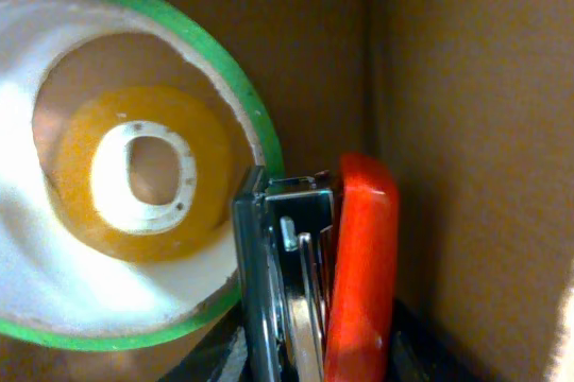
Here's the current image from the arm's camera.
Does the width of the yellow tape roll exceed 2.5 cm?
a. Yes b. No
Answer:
a.
